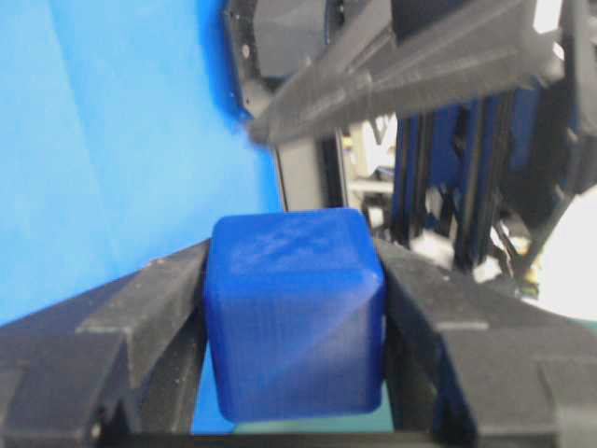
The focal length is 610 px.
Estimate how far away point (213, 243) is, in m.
0.137
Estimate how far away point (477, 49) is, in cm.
16.3
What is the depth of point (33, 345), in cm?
8.5
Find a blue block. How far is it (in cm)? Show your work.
Position in the image: (294, 313)
Edges: (205, 322), (385, 309)
Span in the image = sqrt((385 - 205)^2 + (322 - 309)^2) = 180 px
Real span: about 3.7 cm
Distance from the camera = focal length * real span / span in the image = 610 * 3.7 / 180 = 12.5 cm
